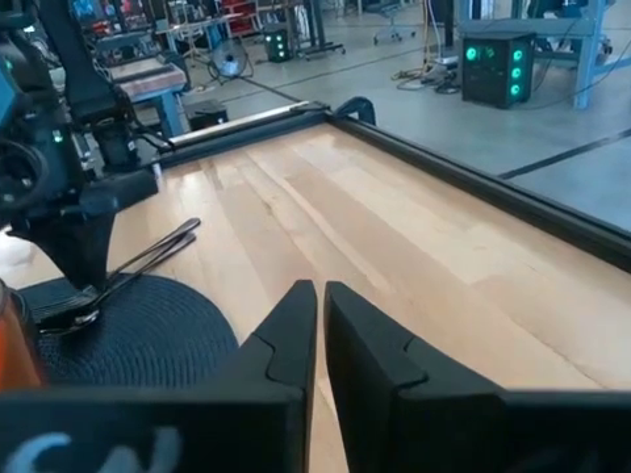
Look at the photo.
Between the spot at pixel x=158, y=385 and the spot at pixel x=203, y=118, the lens is nearest to the spot at pixel x=158, y=385.
Depth comparison of the spot at pixel x=509, y=97 and the spot at pixel x=589, y=293: the farther is the spot at pixel x=509, y=97.
The camera is separated from the spot at pixel x=412, y=125 by 289 cm.
The camera is separated from the spot at pixel x=299, y=343 by 7 cm.
From the spot at pixel x=412, y=125 to the spot at pixel x=589, y=293 it is 273 cm.
